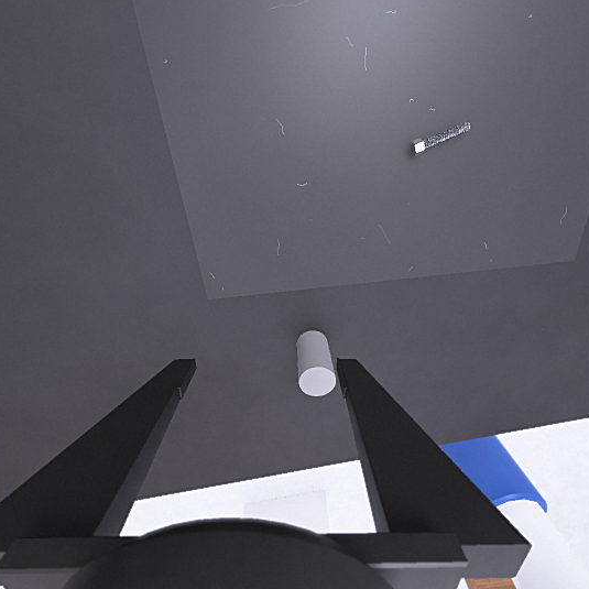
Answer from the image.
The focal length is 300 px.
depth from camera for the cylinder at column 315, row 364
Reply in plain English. That's 233 mm.
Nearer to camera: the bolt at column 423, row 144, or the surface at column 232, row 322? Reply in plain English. The bolt at column 423, row 144 is nearer the lens.
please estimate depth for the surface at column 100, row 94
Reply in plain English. Roughly 201 mm from the viewpoint.
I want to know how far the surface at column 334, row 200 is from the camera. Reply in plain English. Around 231 mm.
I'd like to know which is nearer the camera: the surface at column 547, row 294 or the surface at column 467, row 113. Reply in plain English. The surface at column 467, row 113 is the nearer one.
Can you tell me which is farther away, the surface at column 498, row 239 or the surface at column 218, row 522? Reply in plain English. The surface at column 498, row 239 is deeper.
